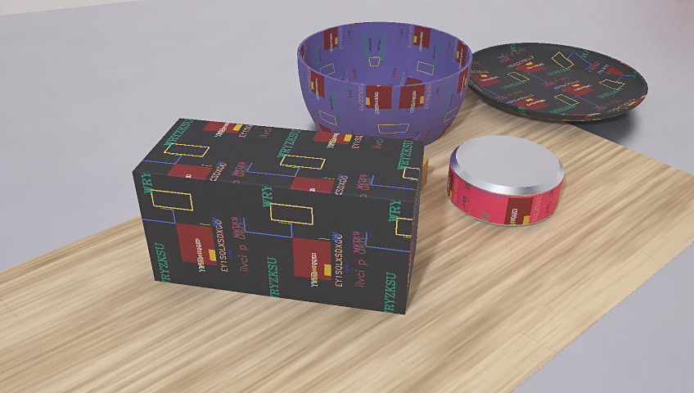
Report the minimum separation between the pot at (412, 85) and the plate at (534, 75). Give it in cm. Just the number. 2.3
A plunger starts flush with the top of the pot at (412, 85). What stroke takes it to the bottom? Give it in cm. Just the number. 6.5
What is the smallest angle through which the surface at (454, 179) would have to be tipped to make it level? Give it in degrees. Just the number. 89
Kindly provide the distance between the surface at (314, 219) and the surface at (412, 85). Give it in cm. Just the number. 19.2
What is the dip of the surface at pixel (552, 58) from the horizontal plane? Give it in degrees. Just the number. 26
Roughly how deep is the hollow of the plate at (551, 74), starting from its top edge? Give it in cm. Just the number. 1.6
